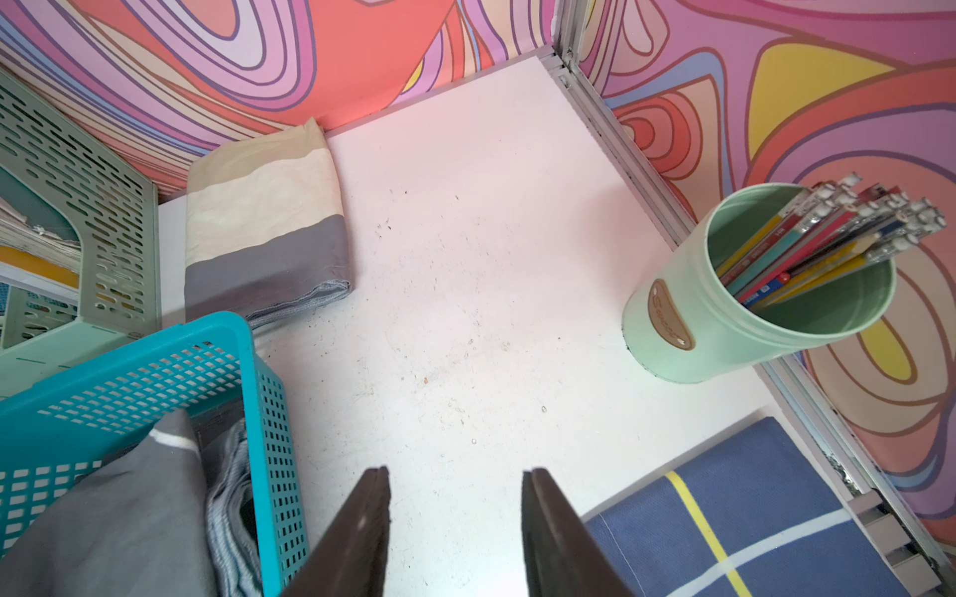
The distance separating the blue cloth seen at <758, 490> from the fingertips is thirty-four centimetres.
The left/right displacement of the basket seen at <87, 411> relative to the tool tip is thirty-seven centimetres left.
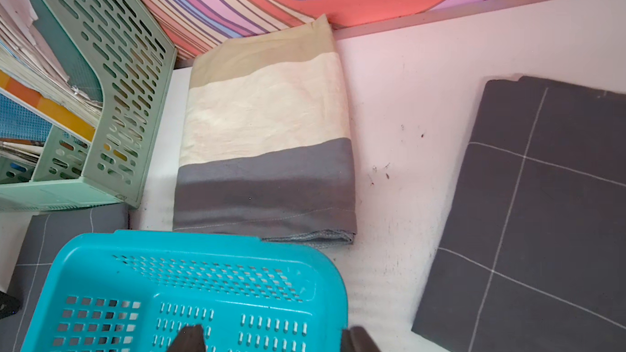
The distance separating the cloth seen at <266, 151> from the fingertips is twenty-eight centimetres.
The left/right displacement of the basket seen at <133, 285> relative to the tool tip is sixteen centimetres left.
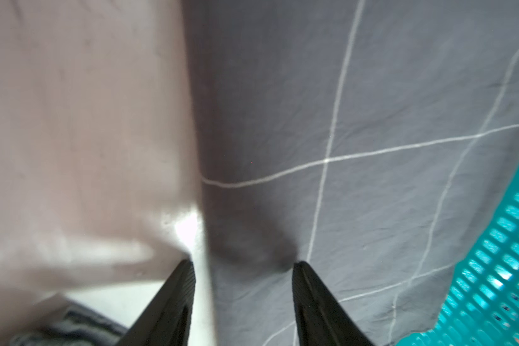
The distance separating the turquoise perforated basket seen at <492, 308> from the fingertips is nineteen centimetres.
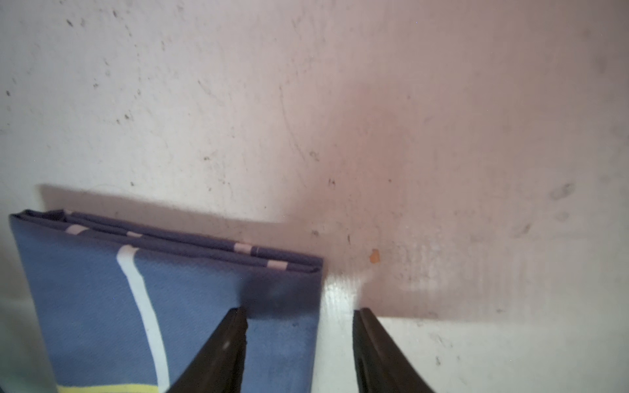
The distance separating the blue cloth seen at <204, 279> from the fingertips is five centimetres.
